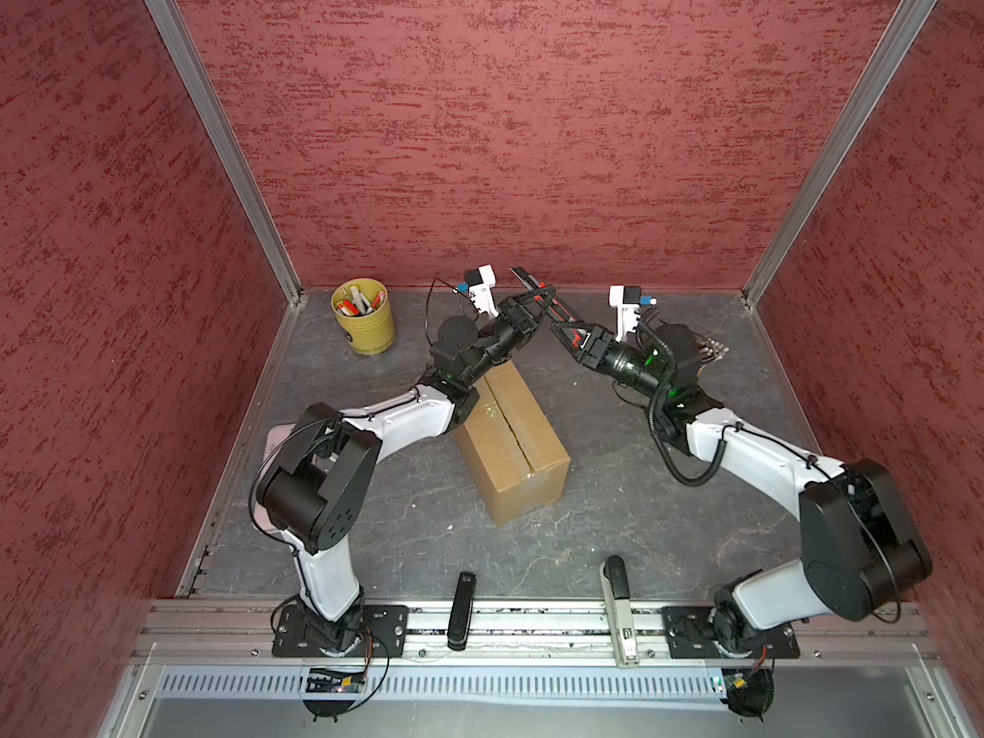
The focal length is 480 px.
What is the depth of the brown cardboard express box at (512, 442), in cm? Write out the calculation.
True span ≈ 14.5 cm
Opposite edges: (473, 461), (551, 422)
Span in pixels = sqrt((551 - 473)^2 + (461 - 422)^2) = 87 px
Distance = focal length * true span / span in pixels = 480 * 14.5 / 87 = 80.0 cm
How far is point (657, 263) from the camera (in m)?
1.195
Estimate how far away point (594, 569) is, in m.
0.817
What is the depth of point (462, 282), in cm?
77.1
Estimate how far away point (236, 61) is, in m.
0.841
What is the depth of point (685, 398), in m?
0.677
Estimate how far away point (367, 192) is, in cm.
104.0
